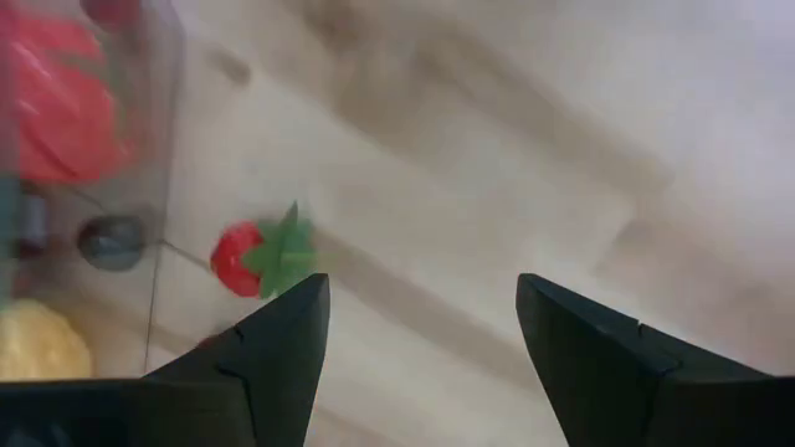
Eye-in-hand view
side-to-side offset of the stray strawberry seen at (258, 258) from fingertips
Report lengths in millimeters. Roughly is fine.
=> left by 63
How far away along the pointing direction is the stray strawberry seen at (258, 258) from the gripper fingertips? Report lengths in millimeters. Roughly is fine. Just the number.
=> 45
